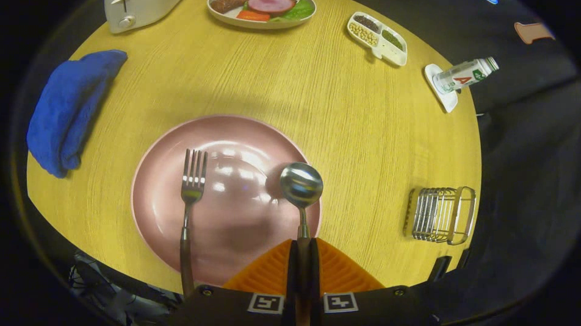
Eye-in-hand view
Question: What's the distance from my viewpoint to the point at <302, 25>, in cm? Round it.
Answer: Approximately 30 centimeters.

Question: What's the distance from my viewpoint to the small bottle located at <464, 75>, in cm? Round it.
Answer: Approximately 30 centimeters.

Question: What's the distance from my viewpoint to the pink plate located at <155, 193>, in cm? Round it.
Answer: Approximately 19 centimeters.

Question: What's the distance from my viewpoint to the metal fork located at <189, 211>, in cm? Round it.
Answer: Approximately 20 centimeters.

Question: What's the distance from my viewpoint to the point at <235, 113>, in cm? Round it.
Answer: Approximately 24 centimeters.

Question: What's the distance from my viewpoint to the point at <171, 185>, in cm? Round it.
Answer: Approximately 20 centimeters.

